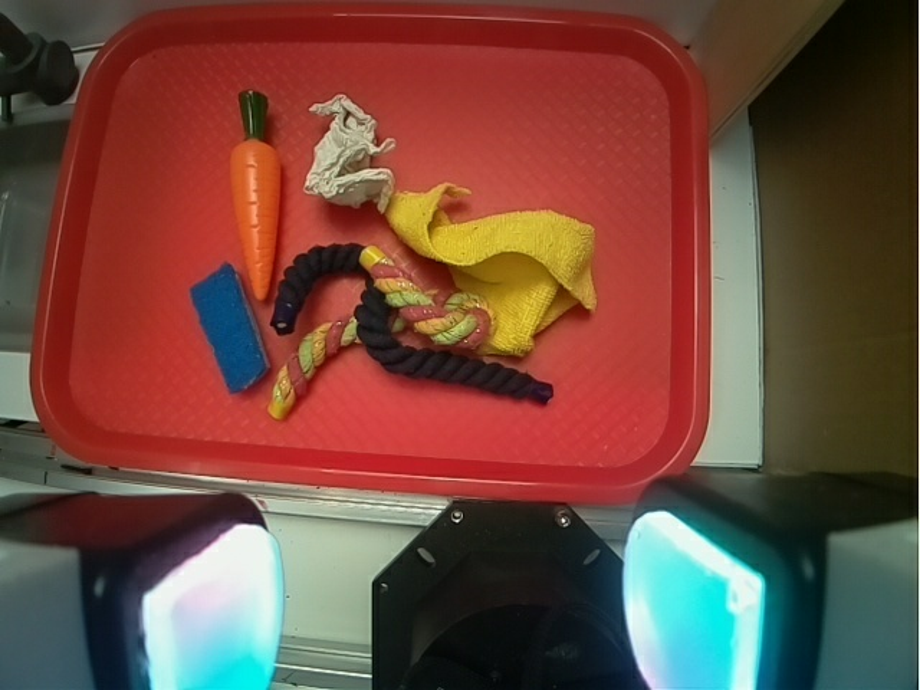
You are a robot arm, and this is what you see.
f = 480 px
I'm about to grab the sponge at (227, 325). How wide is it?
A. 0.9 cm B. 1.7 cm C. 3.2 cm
C. 3.2 cm
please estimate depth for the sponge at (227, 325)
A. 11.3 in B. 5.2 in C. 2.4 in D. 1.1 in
A. 11.3 in
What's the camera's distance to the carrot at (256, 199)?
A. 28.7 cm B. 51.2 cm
A. 28.7 cm
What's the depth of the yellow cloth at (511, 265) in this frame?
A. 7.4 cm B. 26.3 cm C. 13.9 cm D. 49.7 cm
B. 26.3 cm
